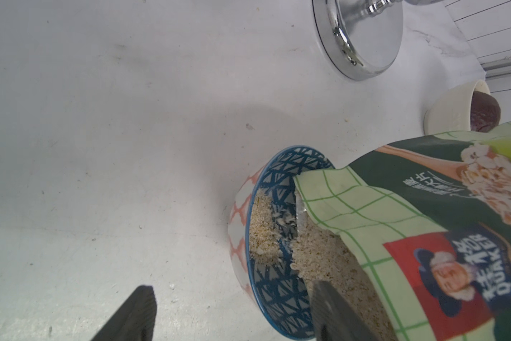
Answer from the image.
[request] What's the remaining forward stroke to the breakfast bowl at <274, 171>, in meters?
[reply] 0.090 meters
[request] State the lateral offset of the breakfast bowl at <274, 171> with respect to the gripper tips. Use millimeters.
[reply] right by 39 millimeters
